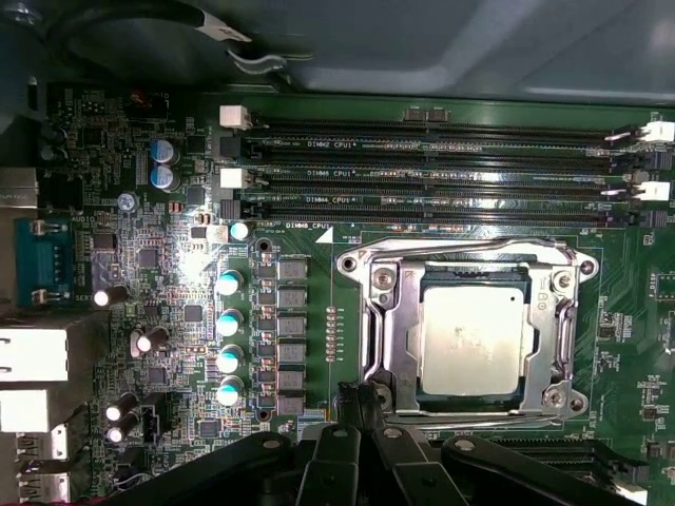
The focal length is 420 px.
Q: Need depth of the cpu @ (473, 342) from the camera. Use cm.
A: 16.0
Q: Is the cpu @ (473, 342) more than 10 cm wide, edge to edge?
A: No.
